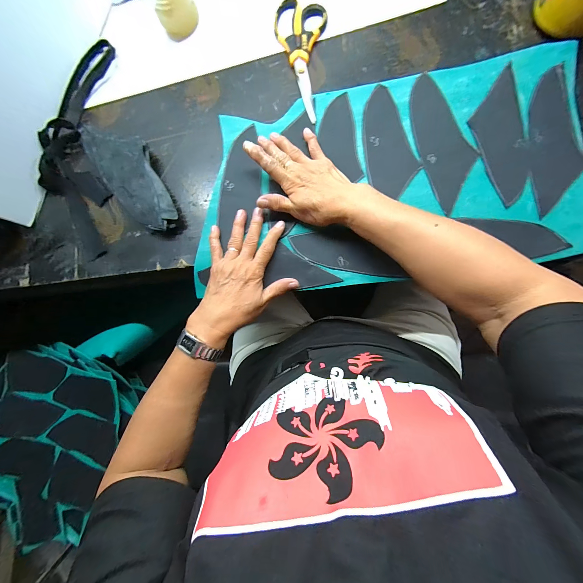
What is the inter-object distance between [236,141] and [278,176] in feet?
0.332

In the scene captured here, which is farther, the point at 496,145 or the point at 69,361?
the point at 69,361

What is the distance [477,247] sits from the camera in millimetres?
246

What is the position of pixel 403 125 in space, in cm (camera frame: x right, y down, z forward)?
(16.0, -23.9, 36.4)

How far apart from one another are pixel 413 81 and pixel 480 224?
22.8 centimetres

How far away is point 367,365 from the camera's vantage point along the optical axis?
10.62 inches

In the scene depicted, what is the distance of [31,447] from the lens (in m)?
0.585

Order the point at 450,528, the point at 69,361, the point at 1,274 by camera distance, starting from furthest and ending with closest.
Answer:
the point at 69,361 > the point at 1,274 > the point at 450,528

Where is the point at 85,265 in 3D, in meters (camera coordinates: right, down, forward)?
(-0.320, -0.041, 0.394)

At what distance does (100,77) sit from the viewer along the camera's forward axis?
0.400 meters

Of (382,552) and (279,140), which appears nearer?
(382,552)

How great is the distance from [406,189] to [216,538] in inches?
16.40

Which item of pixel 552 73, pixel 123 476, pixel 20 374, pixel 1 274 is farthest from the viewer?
pixel 20 374

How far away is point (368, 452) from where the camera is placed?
0.187 meters

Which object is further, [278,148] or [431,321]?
[431,321]

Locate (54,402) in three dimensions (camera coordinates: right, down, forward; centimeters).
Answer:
(-53.9, 25.1, 57.5)

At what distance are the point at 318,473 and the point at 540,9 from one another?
0.634m

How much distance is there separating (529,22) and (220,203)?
0.513 m

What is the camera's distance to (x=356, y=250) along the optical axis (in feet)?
1.194

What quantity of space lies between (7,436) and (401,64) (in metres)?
1.124

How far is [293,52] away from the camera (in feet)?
1.234

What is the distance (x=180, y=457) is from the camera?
1.052 feet

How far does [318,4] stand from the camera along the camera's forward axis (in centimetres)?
38.5
